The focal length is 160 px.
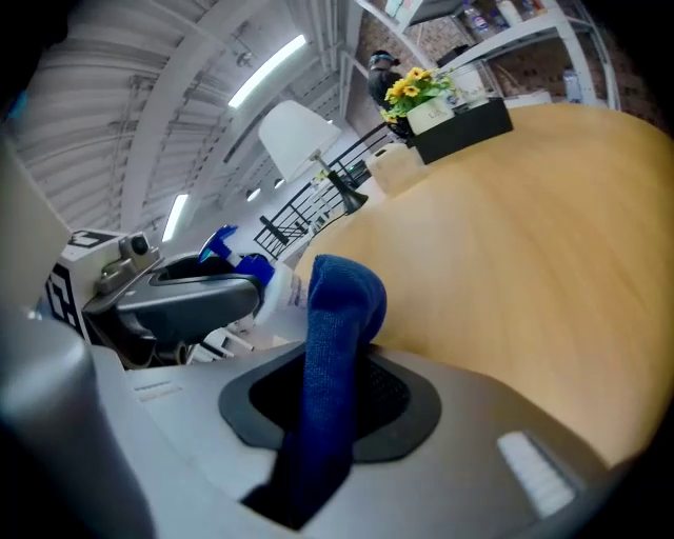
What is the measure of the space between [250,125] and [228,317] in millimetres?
3869

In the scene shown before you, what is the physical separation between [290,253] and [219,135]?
2846mm

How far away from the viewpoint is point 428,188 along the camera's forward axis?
0.267 m

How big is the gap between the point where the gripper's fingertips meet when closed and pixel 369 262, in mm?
164

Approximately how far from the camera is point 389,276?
19.8cm

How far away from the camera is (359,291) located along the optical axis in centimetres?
9.4

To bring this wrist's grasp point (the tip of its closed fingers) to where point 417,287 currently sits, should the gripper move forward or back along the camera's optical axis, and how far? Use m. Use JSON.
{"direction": "forward", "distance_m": 0.050}

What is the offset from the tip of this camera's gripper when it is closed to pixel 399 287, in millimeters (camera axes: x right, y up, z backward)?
(82, 26, -67)

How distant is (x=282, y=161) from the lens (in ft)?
1.201

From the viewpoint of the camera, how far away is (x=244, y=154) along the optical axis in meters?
3.069

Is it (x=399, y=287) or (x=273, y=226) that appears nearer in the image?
(x=399, y=287)

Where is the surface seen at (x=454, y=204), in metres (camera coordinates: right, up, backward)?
(0.175, 0.087, -0.191)

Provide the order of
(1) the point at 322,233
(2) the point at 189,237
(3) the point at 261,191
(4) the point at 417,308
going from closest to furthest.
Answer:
(4) the point at 417,308 < (1) the point at 322,233 < (2) the point at 189,237 < (3) the point at 261,191

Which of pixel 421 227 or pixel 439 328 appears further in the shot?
pixel 421 227

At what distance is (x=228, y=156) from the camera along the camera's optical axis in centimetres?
263.8

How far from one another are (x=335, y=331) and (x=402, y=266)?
14.4cm

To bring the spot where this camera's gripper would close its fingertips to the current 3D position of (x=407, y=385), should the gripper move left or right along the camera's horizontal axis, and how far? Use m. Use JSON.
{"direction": "right", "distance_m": 0.037}

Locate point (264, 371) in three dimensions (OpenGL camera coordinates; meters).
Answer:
(-0.032, -0.050, -0.063)

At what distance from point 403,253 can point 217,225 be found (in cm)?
509.6

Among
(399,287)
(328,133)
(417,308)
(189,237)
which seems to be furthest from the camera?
(189,237)

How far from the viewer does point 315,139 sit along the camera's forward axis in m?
0.322

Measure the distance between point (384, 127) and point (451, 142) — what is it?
309.2cm

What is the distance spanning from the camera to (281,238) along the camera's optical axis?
376.6 centimetres

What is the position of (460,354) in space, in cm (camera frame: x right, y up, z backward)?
(9.3, -6.6, -8.9)

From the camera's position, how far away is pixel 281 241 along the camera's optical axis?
3.788 m

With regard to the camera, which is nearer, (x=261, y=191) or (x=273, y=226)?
(x=273, y=226)

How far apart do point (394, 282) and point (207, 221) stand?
5.187m
